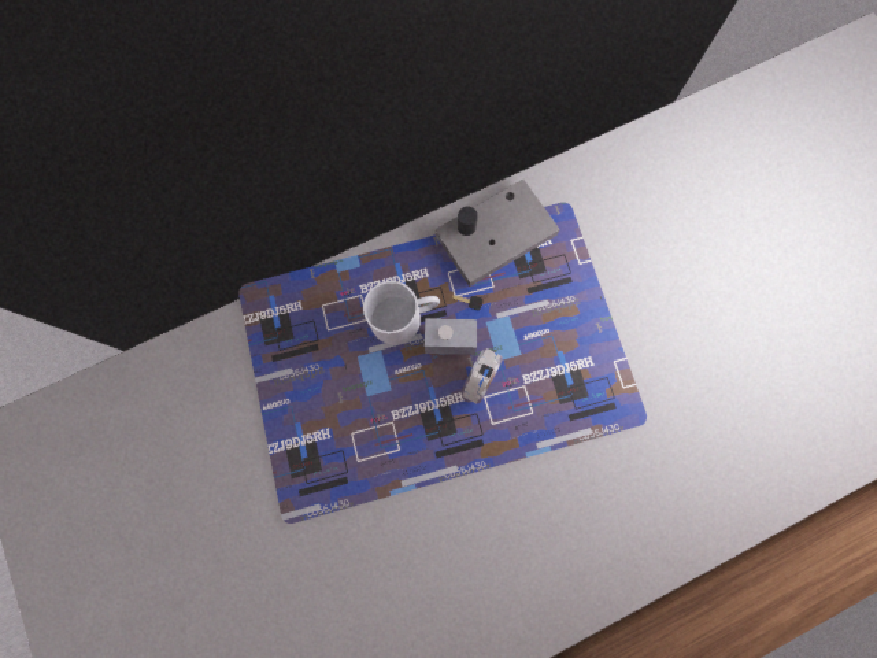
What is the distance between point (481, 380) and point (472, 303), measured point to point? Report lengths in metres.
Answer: 0.17 m
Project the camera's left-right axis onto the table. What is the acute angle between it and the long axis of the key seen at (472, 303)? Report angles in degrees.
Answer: 17 deg
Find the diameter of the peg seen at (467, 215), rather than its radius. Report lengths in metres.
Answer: 0.03 m
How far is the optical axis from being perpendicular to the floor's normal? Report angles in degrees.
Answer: 76 deg
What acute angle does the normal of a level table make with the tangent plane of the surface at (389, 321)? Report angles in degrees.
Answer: 90 deg
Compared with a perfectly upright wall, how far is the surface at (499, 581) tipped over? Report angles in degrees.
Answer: 90 deg
